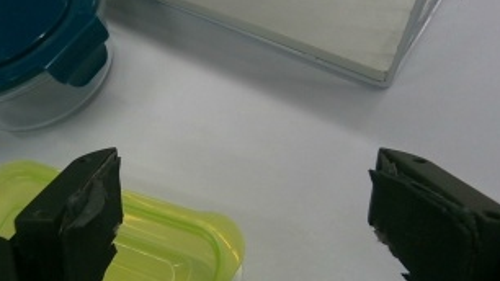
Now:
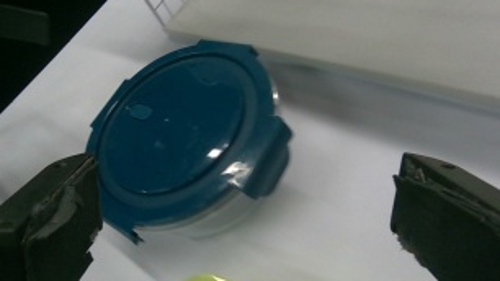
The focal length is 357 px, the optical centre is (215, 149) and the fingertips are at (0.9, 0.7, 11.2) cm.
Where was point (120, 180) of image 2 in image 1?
out of view
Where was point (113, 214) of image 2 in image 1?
out of view
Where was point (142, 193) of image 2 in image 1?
out of view
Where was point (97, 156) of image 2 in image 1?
out of view
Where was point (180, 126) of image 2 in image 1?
[5, 18]
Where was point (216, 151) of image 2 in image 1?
[34, 39]
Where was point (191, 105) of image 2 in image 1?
[21, 1]
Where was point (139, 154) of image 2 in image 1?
out of view
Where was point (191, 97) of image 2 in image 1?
out of view
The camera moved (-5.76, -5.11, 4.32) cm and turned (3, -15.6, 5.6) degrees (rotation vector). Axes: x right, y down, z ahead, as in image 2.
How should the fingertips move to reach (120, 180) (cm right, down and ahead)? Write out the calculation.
Match in image 1: out of view, so can't triangulate
Estimated depth ≈ 23.5 cm
Right of the camera = (x - centre x) * depth / focal length = (120 - 215) * 23.5 / 357 = -6.3 cm
Down from the camera = (y - centre y) * depth / focal length = (180 - 149) * 23.5 / 357 = 2.0 cm
From the fingertips = (right, down, depth) - fingertips = (-6.3, 2.0, 23.5) - (0.9, 0.7, 11.2) = (-7.2, 1.3, 12.3) cm
Between the fingers? no
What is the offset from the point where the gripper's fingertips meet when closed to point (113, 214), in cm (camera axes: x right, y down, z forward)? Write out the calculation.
Match in image 1: out of view, so can't triangulate
Estimated depth ≈ 22.2 cm
Right of the camera = (x - centre x) * depth / focal length = (113 - 215) * 22.2 / 357 = -6.3 cm
Down from the camera = (y - centre y) * depth / focal length = (214 - 149) * 22.2 / 357 = 4.0 cm
From the fingertips = (right, down, depth) - fingertips = (-6.3, 4.0, 22.2) - (0.9, 0.7, 11.2) = (-7.2, 3.3, 11.0) cm
Between the fingers? no
